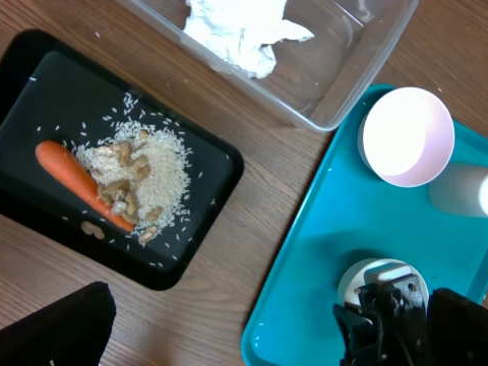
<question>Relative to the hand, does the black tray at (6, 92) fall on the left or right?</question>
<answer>left</answer>
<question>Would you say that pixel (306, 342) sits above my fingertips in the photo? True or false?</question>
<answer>false</answer>
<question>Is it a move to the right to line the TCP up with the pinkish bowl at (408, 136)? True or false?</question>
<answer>true</answer>
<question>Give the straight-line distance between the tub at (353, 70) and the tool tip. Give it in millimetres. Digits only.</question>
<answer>344</answer>
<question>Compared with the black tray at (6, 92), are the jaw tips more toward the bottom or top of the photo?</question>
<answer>bottom</answer>
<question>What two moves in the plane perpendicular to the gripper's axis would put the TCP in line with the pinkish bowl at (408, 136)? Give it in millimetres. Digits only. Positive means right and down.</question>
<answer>(178, 62)</answer>
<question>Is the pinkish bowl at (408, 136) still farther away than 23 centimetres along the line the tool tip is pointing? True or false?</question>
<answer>true</answer>
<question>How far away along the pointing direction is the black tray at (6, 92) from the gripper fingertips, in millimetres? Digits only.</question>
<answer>293</answer>
